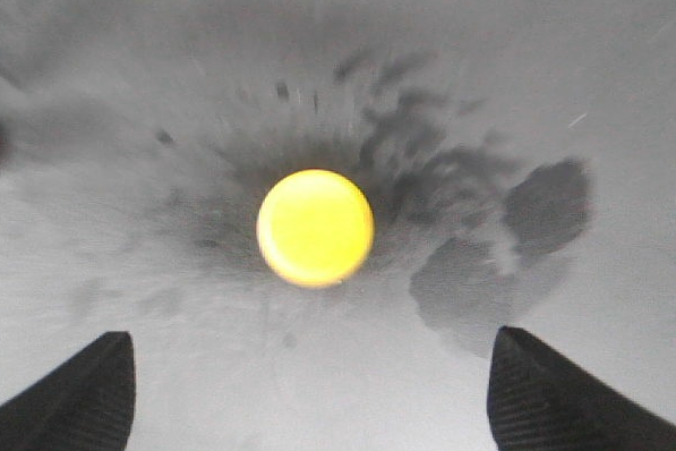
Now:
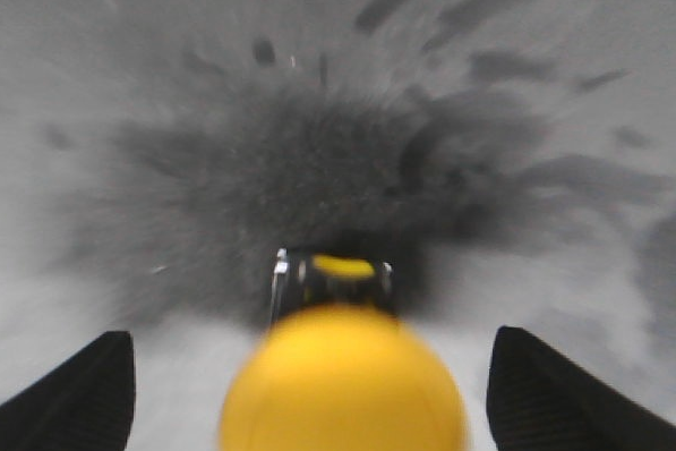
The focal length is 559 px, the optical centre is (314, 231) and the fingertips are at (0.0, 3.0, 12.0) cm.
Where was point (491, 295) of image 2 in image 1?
[415, 233]
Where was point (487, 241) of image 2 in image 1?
[411, 200]
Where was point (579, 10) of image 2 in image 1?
[459, 65]
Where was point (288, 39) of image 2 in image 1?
[296, 82]
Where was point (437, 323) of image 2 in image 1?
[382, 254]
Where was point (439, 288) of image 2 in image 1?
[382, 232]
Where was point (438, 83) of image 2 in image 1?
[381, 106]
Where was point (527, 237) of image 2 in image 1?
[435, 196]
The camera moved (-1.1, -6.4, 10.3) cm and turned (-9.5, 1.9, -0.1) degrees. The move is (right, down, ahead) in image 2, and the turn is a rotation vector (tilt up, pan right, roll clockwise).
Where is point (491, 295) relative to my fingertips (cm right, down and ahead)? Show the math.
In image 1: (415, 233)
Lens distortion: small
Without the rotation = (415, 233) rotated by (9.5, -1.9, 0.1) degrees = (397, 140)
Disparity in y = 140 - 295 = -155 px
Pixels from centre = 140 - 231 = -91 px
Depth = (focal length * move down - pixels from centre * move ahead) / disparity = (559 * (-6.4) - (-91) * 10.3) / (-155) = (-3577.6 - (-937.3)) / (-155) = -2640.3 / (-155) = 17.0 cm
Right of the camera = (x - centre x) * depth / focal length = (491 - 314) * 17.0 / 559 = 5.4 cm
Down from the camera = (y - centre y) * depth / focal length = (295 - 231) * 17.0 / 559 = 1.9 cm
From the fingertips = (right, down, depth) - fingertips = (5.4, 1.9, 17.0) - (0.0, 3.0, 12.0) = (5.4, -1.1, 5.0) cm
If I closed now, would that point be between the fingertips? no
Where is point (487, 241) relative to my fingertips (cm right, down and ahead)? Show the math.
In image 1: (411, 200)
Lens distortion: small
Without the rotation = (411, 200) rotated by (9.5, -1.9, 0.1) degrees = (394, 106)
Disparity in y = 106 - 241 = -135 px
Pixels from centre = 106 - 231 = -125 px
Depth = (focal length * move down - pixels from centre * move ahead) / disparity = (559 * (-6.4) - (-125) * 10.3) / (-135) = (-3577.6 - (-1287.5)) / (-135) = -2290.1 / (-135) = 17.0 cm
Right of the camera = (x - centre x) * depth / focal length = (487 - 314) * 17.0 / 559 = 5.3 cm
Down from the camera = (y - centre y) * depth / focal length = (241 - 231) * 17.0 / 559 = 0.3 cm
From the fingertips = (right, down, depth) - fingertips = (5.3, 0.3, 17.0) - (0.0, 3.0, 12.0) = (5.3, -2.7, 5.0) cm
If I closed now, would that point be between the fingertips? no
